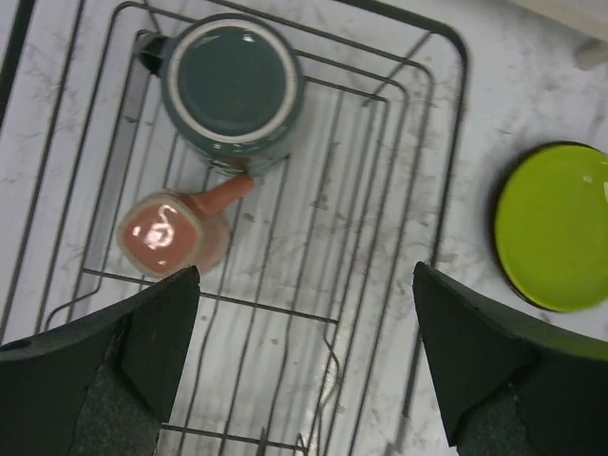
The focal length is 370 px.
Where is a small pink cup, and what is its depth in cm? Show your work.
Location: (172, 232)
Opposite edges: (181, 193), (197, 268)
Span in pixels = √((197 - 181)² + (268 - 193)²) = 77 px
True span ≈ 4.5 cm
Depth = focal length × true span / span in pixels = 370 × 4.5 / 77 = 21.6 cm
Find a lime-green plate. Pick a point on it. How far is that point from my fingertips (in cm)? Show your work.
Where the fingertips would meet: pixel (305, 276), depth ≈ 14.9 cm
Lime-green plate: pixel (552, 209), depth ≈ 35.0 cm
Ahead = object depth - fingertip depth = 35.0 - 14.9 = 20.1 cm
Right of the fingertips ≈ 23.2 cm
Down from the fingertips ≈ -3.8 cm
Straight-line distance = √(ahead² + right² + down²) = √(20.1² + 23.2² + (-3.8)²) = 30.9 cm
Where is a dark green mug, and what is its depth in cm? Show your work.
Location: (231, 76)
Opposite edges: (172, 120), (294, 56)
Span in pixels = √((294 - 172)² + (120 - 56)²) = 138 px
True span ≈ 7.9 cm
Depth = focal length × true span / span in pixels = 370 × 7.9 / 138 = 21.2 cm
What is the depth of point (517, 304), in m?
0.36
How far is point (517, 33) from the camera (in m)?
0.36
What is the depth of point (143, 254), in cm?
20.2
